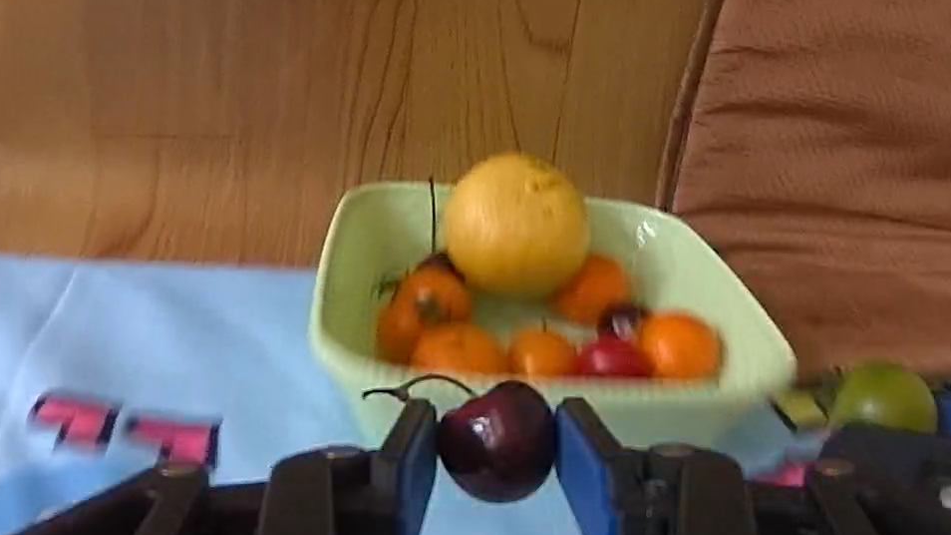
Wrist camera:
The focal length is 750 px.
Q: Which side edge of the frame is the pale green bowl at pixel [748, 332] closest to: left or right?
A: right
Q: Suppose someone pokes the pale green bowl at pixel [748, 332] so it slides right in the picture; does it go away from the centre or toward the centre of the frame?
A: away from the centre
